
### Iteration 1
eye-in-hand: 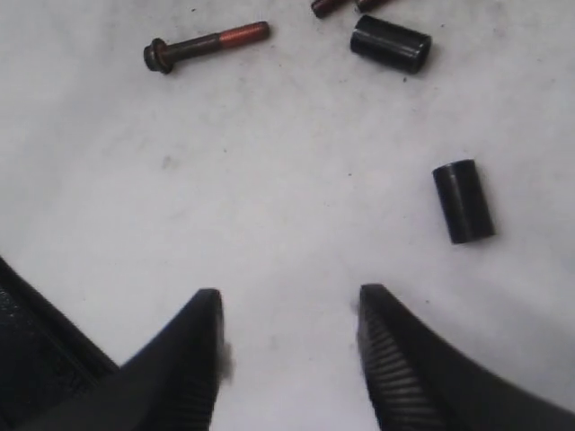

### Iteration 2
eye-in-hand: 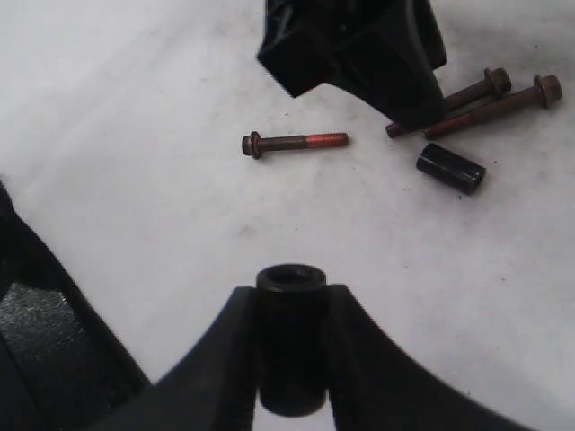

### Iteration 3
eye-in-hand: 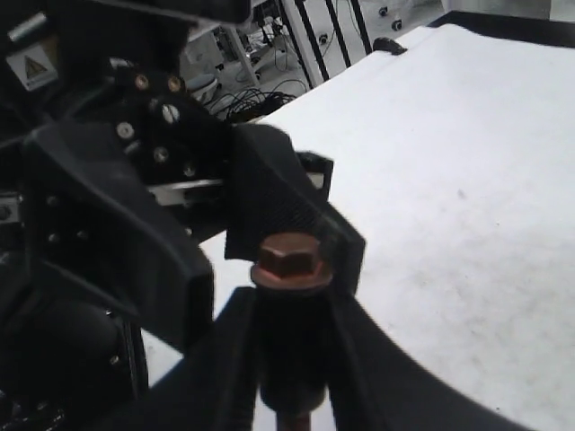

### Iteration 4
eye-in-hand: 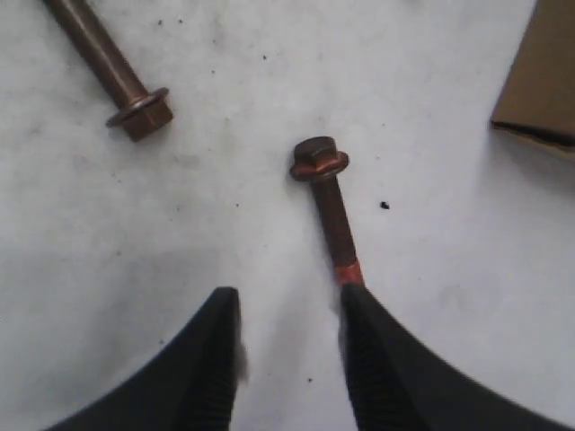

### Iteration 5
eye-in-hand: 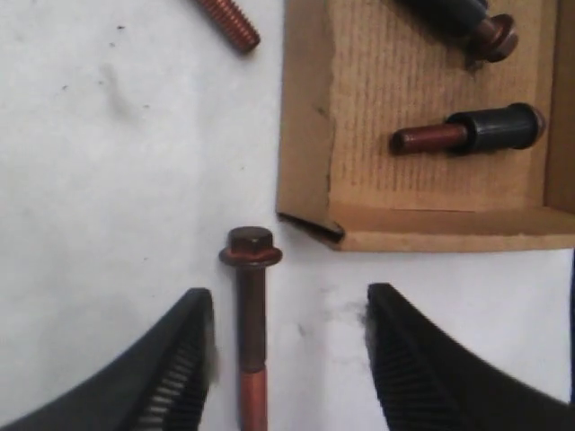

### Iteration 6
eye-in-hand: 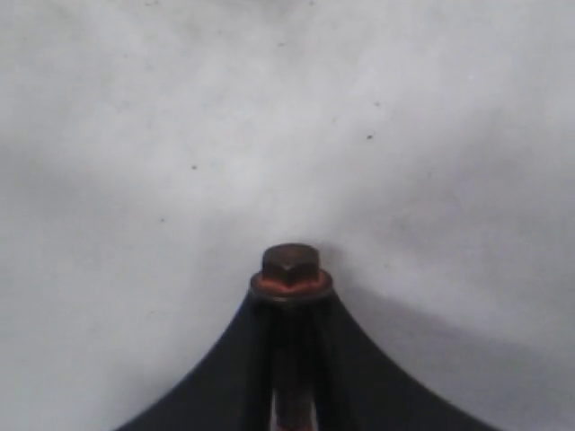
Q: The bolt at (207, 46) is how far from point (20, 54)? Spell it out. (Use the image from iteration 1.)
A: Sixteen centimetres.
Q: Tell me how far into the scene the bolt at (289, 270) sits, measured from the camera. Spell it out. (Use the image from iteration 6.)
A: Ten centimetres.
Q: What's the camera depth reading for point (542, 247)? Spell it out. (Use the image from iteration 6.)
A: Eleven centimetres.
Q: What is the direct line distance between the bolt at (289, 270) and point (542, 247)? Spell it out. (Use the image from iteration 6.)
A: Six centimetres.
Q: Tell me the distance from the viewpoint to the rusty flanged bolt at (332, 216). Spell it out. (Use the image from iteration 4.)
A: Sixteen centimetres.
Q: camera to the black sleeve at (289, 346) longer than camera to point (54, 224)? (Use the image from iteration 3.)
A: No.
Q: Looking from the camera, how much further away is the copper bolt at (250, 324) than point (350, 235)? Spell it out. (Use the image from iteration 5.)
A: Two centimetres.
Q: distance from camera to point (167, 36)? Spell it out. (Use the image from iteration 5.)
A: Fourteen centimetres.
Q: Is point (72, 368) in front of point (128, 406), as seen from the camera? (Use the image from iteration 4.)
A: No.
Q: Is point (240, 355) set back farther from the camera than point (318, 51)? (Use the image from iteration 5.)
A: Yes.
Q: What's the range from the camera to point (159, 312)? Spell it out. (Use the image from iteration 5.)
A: Fourteen centimetres.
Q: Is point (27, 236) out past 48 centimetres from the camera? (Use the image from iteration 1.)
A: No.
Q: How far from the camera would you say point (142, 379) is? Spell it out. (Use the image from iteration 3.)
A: Thirty-eight centimetres.
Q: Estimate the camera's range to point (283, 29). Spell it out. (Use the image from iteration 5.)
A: Fifteen centimetres.
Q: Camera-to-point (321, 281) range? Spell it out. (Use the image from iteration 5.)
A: Seventeen centimetres.
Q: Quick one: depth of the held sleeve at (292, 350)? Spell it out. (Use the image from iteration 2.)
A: Ten centimetres.
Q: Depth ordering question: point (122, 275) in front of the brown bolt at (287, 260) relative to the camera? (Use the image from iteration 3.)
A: No.
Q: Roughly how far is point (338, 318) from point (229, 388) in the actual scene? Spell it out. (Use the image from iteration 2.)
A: Three centimetres.
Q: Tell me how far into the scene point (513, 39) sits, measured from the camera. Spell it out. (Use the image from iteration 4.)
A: Seventeen centimetres.
